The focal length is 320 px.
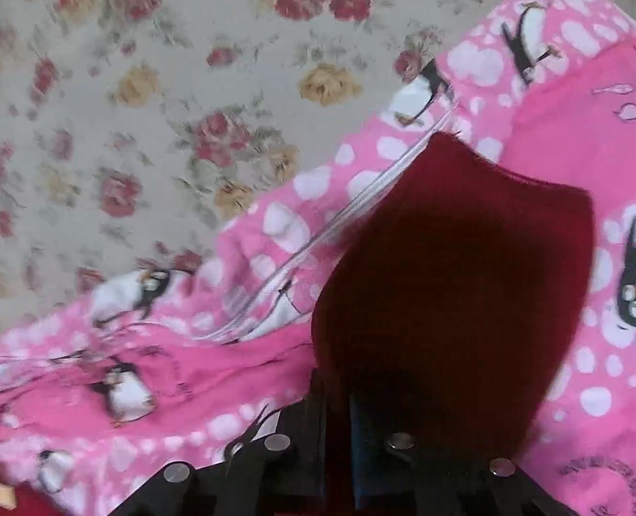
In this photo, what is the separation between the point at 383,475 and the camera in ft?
0.21

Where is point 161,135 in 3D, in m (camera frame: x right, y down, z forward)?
(-0.079, -0.064, 0.142)

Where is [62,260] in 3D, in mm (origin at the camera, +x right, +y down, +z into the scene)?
(-157, -4, 154)

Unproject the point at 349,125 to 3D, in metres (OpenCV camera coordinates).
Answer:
(0.014, -0.062, 0.141)

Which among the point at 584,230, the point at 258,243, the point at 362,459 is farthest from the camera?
the point at 258,243

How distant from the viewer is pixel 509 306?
0.10 m

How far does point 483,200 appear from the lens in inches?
4.22

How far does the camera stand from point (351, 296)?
119mm

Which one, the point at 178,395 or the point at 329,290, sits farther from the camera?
the point at 178,395

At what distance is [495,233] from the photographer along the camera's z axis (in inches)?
4.13

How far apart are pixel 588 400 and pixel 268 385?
0.14 metres

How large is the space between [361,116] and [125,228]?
131 mm

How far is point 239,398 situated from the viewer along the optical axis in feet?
0.47

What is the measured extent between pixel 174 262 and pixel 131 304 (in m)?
0.03

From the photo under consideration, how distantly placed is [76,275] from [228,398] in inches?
4.69

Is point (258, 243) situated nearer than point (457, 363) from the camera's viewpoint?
No

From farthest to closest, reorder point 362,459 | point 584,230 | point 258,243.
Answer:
1. point 258,243
2. point 584,230
3. point 362,459

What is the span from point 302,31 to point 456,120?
88 millimetres

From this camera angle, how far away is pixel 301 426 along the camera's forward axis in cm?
8.2

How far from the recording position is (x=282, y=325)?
142 mm

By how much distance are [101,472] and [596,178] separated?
0.29 m

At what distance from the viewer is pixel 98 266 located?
155mm

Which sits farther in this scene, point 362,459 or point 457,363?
point 457,363
